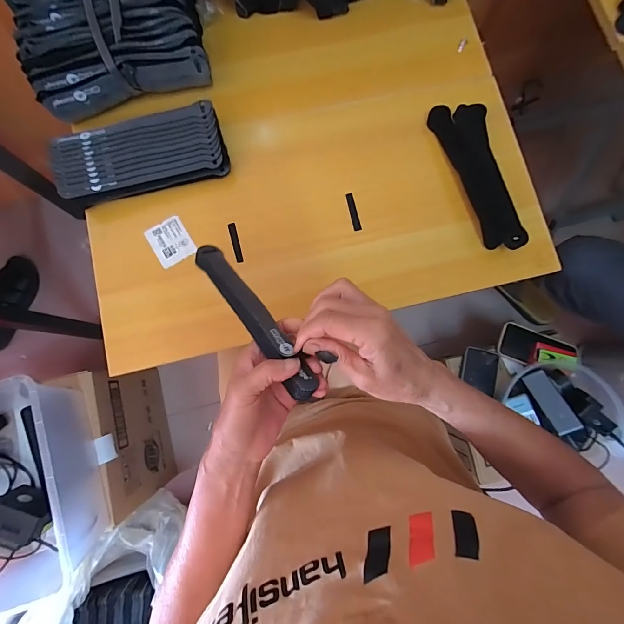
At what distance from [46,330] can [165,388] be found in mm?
378

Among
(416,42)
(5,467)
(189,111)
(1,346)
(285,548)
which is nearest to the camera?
(285,548)

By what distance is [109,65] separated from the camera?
1.321 ft

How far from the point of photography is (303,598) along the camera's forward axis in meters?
0.203

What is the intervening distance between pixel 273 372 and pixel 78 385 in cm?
53.9

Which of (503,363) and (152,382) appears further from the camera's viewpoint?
(152,382)

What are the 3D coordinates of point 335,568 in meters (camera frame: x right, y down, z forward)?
(0.015, 0.158, 0.211)

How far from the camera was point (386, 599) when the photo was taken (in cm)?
18.4

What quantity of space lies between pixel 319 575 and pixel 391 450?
147mm

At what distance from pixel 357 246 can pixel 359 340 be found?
0.740ft

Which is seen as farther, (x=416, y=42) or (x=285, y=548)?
(x=416, y=42)

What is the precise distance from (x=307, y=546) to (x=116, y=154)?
47.2cm

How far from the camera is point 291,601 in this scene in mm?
204

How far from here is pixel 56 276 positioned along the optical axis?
3.199 ft

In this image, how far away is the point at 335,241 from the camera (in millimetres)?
452

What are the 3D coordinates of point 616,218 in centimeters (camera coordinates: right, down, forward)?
(89.4, -27.4, 100.4)

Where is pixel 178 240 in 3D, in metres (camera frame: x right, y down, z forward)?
(-0.175, -0.095, 0.450)

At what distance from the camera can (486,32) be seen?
31.24 inches

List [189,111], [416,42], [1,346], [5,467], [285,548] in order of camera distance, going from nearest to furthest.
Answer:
[285,548] → [189,111] → [416,42] → [5,467] → [1,346]

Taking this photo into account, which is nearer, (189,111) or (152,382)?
(189,111)

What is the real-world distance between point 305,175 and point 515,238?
28.6 cm

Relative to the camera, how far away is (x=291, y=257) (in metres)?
0.446

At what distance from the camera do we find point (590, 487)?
0.298 metres
